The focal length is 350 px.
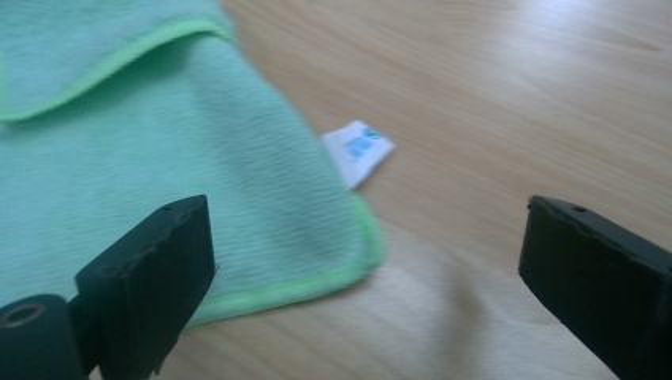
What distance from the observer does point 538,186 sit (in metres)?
0.135

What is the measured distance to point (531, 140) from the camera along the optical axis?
0.145 metres

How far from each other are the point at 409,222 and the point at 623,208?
83 mm

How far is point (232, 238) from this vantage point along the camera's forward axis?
115 millimetres

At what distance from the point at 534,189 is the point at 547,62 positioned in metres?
0.074

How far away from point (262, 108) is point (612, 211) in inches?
5.45

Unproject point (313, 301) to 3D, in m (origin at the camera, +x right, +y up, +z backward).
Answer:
(-0.007, -0.037, -0.113)

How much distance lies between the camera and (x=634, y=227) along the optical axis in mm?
127

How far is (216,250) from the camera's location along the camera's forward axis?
0.118 m

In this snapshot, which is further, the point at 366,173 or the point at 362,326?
the point at 366,173

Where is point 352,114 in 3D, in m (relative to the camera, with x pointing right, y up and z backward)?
(0.007, 0.033, -0.150)

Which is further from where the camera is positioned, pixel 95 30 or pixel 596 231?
pixel 95 30

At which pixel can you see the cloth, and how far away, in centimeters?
(157, 159), 12.8 centimeters

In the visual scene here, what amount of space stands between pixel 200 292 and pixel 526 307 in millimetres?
102

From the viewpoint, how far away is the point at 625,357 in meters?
0.063

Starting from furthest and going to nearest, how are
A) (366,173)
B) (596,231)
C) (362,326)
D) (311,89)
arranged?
1. (311,89)
2. (366,173)
3. (362,326)
4. (596,231)

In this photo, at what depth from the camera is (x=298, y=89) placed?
0.512 ft

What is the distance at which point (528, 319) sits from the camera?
0.112 metres
